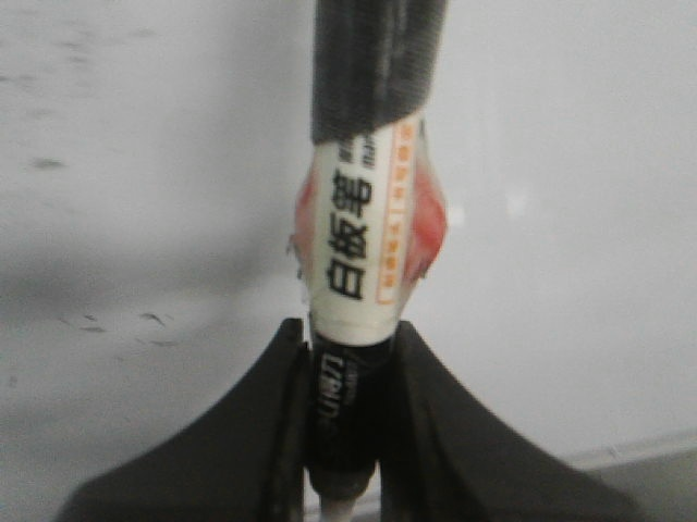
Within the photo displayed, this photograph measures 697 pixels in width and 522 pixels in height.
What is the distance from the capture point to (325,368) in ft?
0.318

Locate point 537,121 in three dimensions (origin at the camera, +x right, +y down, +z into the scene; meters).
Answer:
(0.056, -0.035, 0.161)

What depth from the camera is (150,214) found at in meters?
0.162

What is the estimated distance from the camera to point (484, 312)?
21.0 centimetres

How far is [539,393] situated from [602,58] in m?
0.157

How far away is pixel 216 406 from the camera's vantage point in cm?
8.1

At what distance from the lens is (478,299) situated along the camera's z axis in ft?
0.673

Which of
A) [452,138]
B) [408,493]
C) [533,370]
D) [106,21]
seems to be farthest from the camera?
[533,370]

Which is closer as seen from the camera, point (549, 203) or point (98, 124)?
point (98, 124)

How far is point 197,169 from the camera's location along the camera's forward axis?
15.5 centimetres

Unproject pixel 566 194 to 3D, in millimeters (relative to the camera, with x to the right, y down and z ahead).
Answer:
(73, -14, 180)

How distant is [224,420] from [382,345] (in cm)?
3.1

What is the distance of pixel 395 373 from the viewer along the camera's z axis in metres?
0.098

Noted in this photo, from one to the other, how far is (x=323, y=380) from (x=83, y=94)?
0.097 m

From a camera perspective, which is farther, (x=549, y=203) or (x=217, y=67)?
(x=549, y=203)

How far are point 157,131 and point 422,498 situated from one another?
0.385ft

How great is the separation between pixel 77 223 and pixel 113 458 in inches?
4.96

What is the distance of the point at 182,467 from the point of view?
0.203ft

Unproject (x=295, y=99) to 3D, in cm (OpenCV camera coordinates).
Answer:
(-1.5, -3.8, 14.6)

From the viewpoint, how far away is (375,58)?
0.073 m

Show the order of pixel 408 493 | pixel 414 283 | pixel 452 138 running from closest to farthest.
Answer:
pixel 408 493 < pixel 414 283 < pixel 452 138

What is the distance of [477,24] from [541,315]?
123 millimetres

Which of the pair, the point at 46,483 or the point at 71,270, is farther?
the point at 46,483
